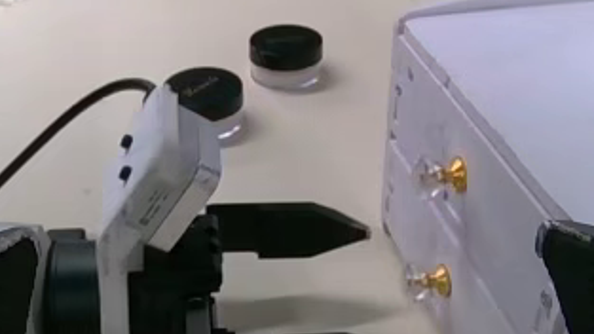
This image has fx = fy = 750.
Please identify which of the gold knob at (424, 283) and the round black-lidded compact pot at (285, 50) is nearest the camera.
the gold knob
How wide do my fingers need to spread to hold the round black-lidded compact pot at (285, 50)? Roughly is fine.
approx. 5 cm
